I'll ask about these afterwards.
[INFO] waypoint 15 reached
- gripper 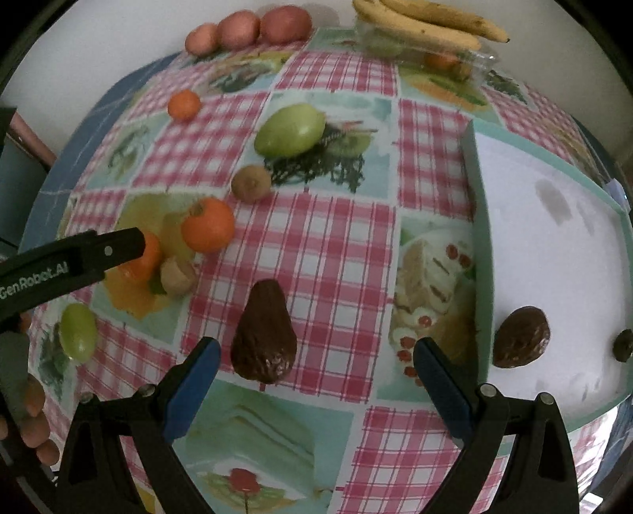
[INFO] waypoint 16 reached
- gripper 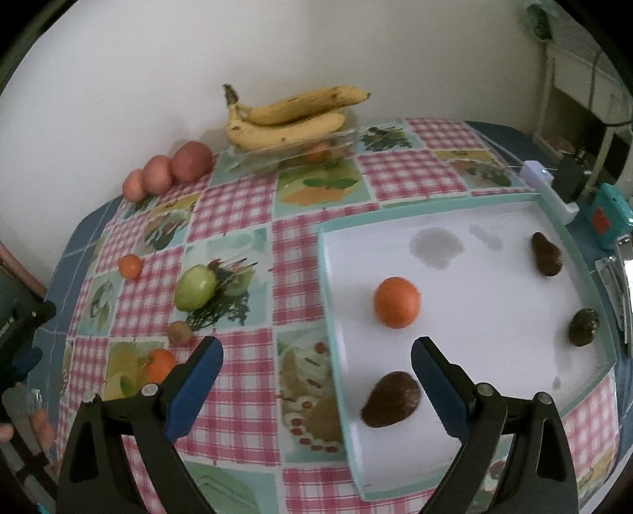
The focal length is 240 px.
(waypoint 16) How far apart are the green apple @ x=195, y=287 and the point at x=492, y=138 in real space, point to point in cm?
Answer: 55.7cm or so.
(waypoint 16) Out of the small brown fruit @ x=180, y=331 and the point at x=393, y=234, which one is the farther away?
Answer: The point at x=393, y=234 sits farther back.
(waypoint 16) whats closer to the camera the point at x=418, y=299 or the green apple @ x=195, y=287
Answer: Going with the point at x=418, y=299.
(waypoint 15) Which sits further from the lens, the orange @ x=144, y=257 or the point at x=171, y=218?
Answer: the point at x=171, y=218
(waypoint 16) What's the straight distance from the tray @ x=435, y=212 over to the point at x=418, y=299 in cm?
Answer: My estimate is 11.0cm.
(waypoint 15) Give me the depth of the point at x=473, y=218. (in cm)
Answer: Estimated at 14.2cm.
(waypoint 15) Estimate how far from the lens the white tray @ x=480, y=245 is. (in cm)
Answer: I'd estimate 12.5cm.
